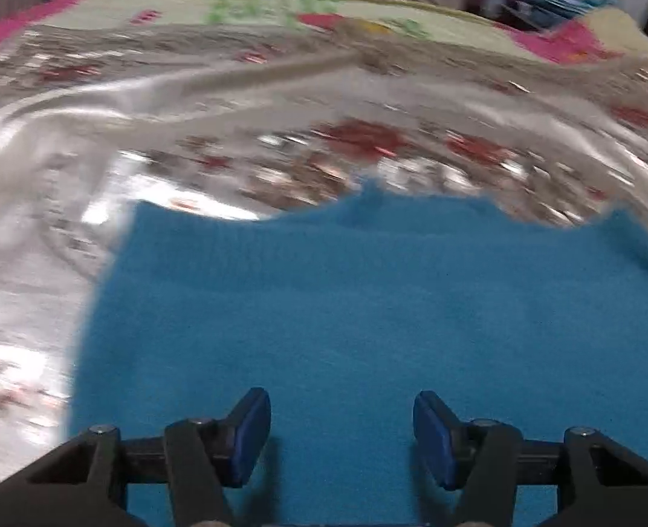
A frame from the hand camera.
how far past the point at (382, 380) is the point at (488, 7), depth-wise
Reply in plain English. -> Just about 137.3 cm.
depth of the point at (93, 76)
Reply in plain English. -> It's roughly 52.5 cm from the lens.
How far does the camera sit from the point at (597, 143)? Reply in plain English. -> Depth: 53.7 cm.
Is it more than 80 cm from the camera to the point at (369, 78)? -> Nope
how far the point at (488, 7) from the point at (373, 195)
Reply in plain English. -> Around 172.4 cm.
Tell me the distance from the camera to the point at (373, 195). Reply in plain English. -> Roughly 34.9 cm.
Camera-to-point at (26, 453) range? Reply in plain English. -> The point at (26, 453) sits about 17.4 cm away.
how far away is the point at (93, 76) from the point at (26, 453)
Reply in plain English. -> Around 52.4 cm, point to point.
